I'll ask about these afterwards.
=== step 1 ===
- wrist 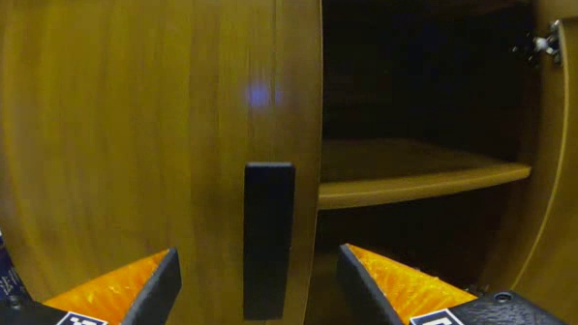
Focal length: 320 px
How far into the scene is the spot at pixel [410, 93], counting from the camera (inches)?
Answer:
20 in.
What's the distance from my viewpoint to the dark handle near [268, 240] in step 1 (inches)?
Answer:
8 in.
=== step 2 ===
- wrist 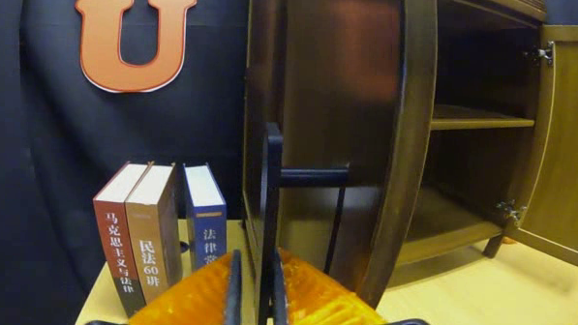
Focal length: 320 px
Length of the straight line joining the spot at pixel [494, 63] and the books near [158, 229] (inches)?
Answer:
29 in.
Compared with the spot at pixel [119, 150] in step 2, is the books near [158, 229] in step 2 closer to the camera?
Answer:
Yes.
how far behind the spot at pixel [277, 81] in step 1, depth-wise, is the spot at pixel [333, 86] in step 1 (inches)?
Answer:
13 in.
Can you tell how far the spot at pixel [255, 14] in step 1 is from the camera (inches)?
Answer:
7 in.
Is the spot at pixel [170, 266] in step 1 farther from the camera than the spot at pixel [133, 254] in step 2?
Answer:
No.
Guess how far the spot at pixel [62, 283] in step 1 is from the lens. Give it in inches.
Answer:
8 in.
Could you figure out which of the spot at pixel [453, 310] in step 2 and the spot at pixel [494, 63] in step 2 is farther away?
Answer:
The spot at pixel [494, 63] in step 2.
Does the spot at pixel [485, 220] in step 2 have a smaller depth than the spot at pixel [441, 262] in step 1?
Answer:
No.
